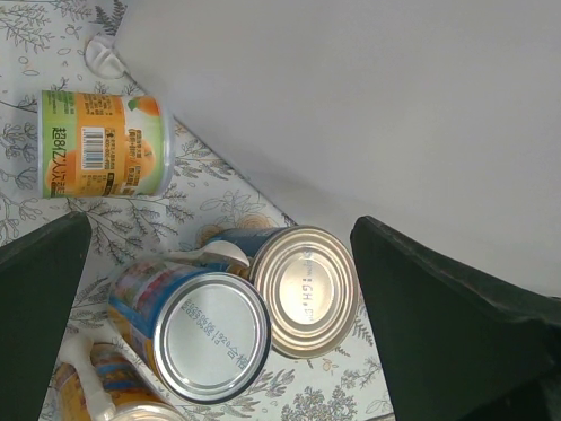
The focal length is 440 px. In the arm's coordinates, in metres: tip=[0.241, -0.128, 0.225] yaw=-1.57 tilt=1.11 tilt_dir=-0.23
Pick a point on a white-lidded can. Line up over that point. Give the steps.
White-lidded can: pixel (120, 411)
Going straight down, the gripper lands at: (106, 237)
Offset right in the picture ~ -0.013 m (as if seen from straight overhead; perspective puts the point's pixel right of the landing spot)
Offset up in the picture ~ -0.082 m
Picture right, in the arm's axes = (cos(yaw), sin(yaw)) = (cos(-1.57), sin(-1.57)) = (0.001, -1.000)
Picture up, in the arm's axes = (-sin(yaw), cos(yaw)) = (1.000, 0.001)
Move = offset right * picture right + offset up * picture up = -0.013 * (0.001, -1.000) + (-0.082) * (1.000, 0.001) = (-0.082, 0.013) m
New position = tip + move = (0.241, -0.128) + (-0.082, 0.013) = (0.159, -0.115) m
Length of the move = sqrt((-0.082)**2 + 0.013**2) = 0.083 m
Lined up before moving (within 0.02 m)? 0.083 >= 0.02, so no
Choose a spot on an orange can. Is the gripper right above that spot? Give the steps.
Orange can: pixel (105, 145)
Going straight down, the gripper lands at: (106, 237)
Offset right in the picture ~ -0.015 m
Offset up in the picture ~ 0.057 m
Picture right, in the arm's axes = (cos(yaw), sin(yaw)) = (cos(-1.57), sin(-1.57)) = (0.001, -1.000)
Picture up, in the arm's axes = (-sin(yaw), cos(yaw)) = (1.000, 0.001)
Move = offset right * picture right + offset up * picture up = -0.015 * (0.001, -1.000) + 0.057 * (1.000, 0.001) = (0.057, 0.015) m
New position = tip + move = (0.241, -0.128) + (0.057, 0.015) = (0.298, -0.113) m
Length of the move = sqrt(0.057**2 + 0.015**2) = 0.059 m
Lined up (within 0.02 m)? 0.059 >= 0.02, so no
